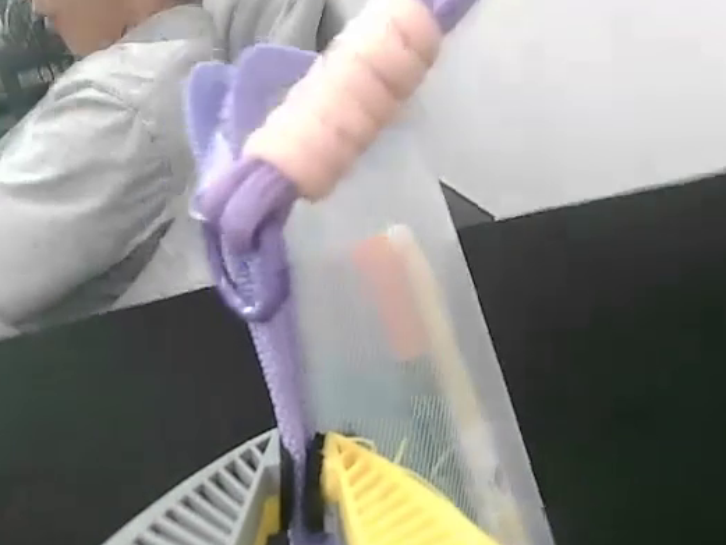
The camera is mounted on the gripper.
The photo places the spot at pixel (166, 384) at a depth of 36.9 centimeters.
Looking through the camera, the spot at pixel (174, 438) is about 33.5 centimeters away.
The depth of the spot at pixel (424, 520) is 9.5 centimeters.
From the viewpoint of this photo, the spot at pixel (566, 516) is 28.1 centimeters away.
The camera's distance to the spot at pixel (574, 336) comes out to 37.6 centimeters.
